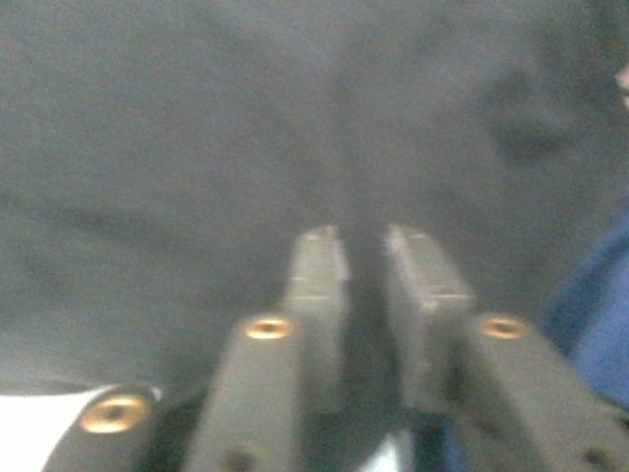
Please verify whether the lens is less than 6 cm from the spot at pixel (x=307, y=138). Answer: No.
